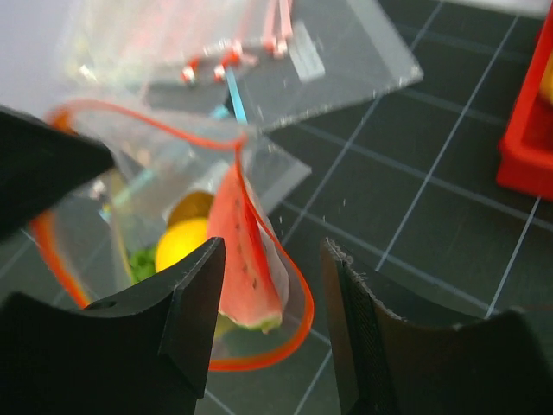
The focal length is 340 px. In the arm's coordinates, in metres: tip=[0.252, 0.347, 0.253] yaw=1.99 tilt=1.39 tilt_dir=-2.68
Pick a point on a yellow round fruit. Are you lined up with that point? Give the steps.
Yellow round fruit: pixel (185, 237)
Going straight down, the gripper lands at: (323, 332)
Gap right in the image ≈ -0.114 m
Gap up in the image ≈ 0.073 m
Image right, in the arm's axes = (cos(yaw), sin(yaw)) = (cos(1.99), sin(1.99)) = (-0.407, 0.913)
Image up, in the arm's axes = (-sin(yaw), cos(yaw)) = (-0.913, -0.407)
Move = gap right × image right + gap up × image up = -0.114 × (-0.407, 0.913) + 0.073 × (-0.913, -0.407) = (-0.020, -0.134) m
New position = tip + move = (0.252, 0.347) + (-0.020, -0.134) = (0.232, 0.213) m
Length of the move = √((-0.020)² + (-0.134)²) = 0.135 m
Lined up (within 0.02 m)? 0.135 ≥ 0.02, so no
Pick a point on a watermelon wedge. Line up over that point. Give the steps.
Watermelon wedge: pixel (251, 302)
Going straight down, the gripper lands at: (323, 332)
Gap right in the image ≈ -0.032 m
Gap up in the image ≈ -0.003 m
Image right, in the arm's axes = (cos(yaw), sin(yaw)) = (cos(1.99), sin(1.99)) = (-0.407, 0.913)
Image up, in the arm's axes = (-sin(yaw), cos(yaw)) = (-0.913, -0.407)
Move = gap right × image right + gap up × image up = -0.032 × (-0.407, 0.913) + (-0.003) × (-0.913, -0.407) = (0.016, -0.028) m
New position = tip + move = (0.252, 0.347) + (0.016, -0.028) = (0.268, 0.319) m
Length of the move = √(0.016² + (-0.028)²) = 0.032 m
Lined up before moving (within 0.02 m)? 0.032 ≥ 0.02, so no
